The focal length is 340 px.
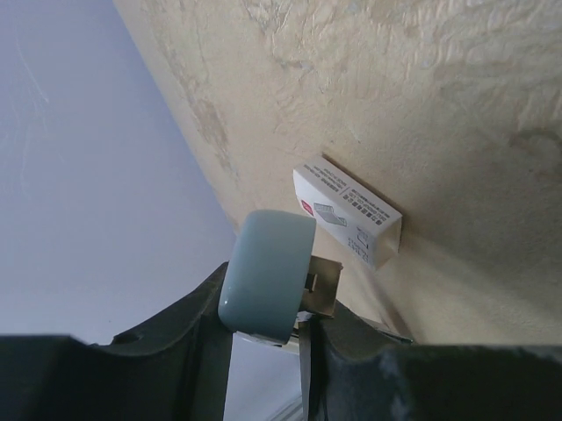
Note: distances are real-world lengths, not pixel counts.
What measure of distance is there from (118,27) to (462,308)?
462 mm

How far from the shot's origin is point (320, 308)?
9.1cm

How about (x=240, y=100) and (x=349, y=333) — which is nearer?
(x=349, y=333)

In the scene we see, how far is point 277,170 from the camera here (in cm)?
22.7

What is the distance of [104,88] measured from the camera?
1.369 feet

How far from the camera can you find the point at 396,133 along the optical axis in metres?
0.116

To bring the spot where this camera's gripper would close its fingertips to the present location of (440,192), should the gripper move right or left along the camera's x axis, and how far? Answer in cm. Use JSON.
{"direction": "right", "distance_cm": 5.9}

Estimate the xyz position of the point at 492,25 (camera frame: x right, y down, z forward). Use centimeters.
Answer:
(4.5, -4.1, 7.3)

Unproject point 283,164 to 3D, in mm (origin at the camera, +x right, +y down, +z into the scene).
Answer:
(-2, -30, 214)

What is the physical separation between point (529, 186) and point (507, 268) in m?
0.032

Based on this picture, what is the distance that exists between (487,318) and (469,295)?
11mm

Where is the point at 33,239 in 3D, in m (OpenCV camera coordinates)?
(-0.315, 0.033, 0.422)

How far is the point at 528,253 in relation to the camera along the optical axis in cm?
9.7

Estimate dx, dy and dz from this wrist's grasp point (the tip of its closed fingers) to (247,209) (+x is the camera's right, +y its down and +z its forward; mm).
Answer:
(-33, -29, 209)

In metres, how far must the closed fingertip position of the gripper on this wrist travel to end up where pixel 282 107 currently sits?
0.083

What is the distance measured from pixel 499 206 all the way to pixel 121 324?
52.8cm

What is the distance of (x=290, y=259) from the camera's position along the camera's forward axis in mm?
91

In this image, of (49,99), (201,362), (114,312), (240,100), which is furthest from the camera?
(114,312)

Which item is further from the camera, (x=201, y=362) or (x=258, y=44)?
(x=258, y=44)

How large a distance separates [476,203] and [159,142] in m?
0.432

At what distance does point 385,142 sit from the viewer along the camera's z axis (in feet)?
0.404

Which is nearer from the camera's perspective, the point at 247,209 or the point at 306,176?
the point at 306,176

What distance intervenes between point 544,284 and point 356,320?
59 millimetres

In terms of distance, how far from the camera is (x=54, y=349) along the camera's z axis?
1.25 inches

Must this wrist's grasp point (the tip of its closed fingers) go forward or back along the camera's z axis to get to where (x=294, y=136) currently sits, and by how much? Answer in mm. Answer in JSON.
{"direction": "forward", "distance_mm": 32}

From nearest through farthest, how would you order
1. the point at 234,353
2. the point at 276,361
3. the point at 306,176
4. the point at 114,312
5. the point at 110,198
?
the point at 306,176 < the point at 110,198 < the point at 114,312 < the point at 234,353 < the point at 276,361

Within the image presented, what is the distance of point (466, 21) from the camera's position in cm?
7.7
